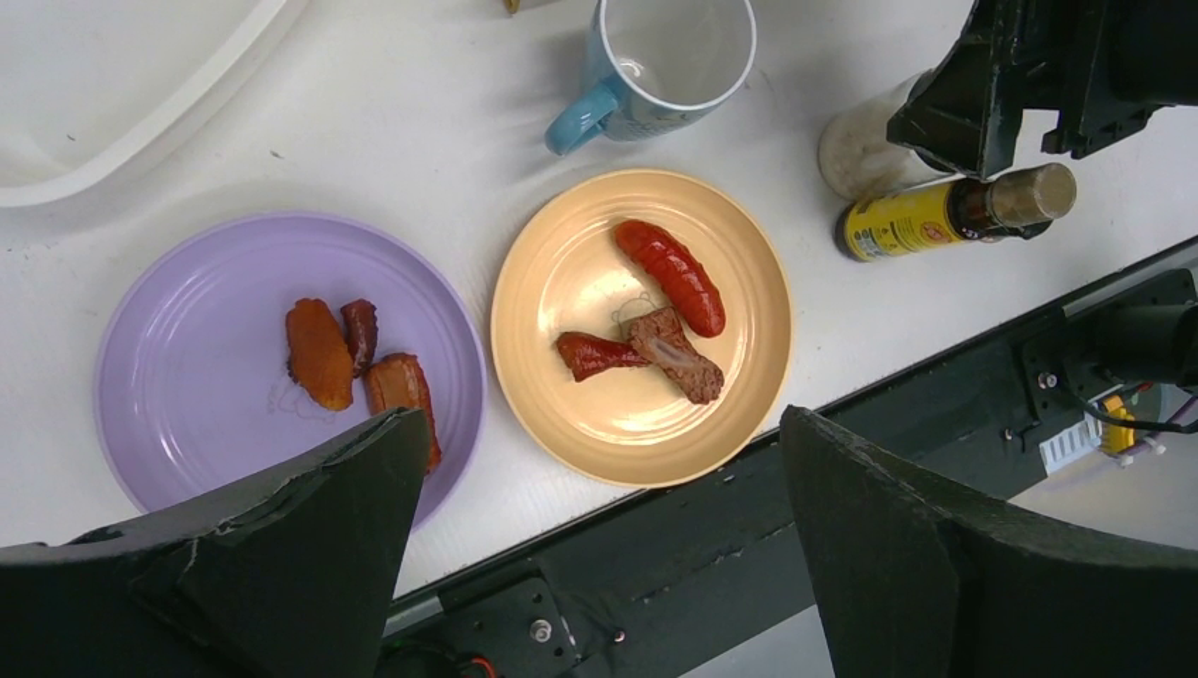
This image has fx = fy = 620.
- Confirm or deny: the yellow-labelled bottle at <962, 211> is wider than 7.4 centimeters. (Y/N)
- N
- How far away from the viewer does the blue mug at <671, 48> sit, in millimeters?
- 364 millimeters
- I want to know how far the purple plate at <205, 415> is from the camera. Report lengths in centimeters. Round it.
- 34 centimeters
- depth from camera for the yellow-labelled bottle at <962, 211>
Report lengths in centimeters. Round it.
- 34 centimeters
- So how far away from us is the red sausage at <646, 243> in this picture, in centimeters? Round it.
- 38 centimeters
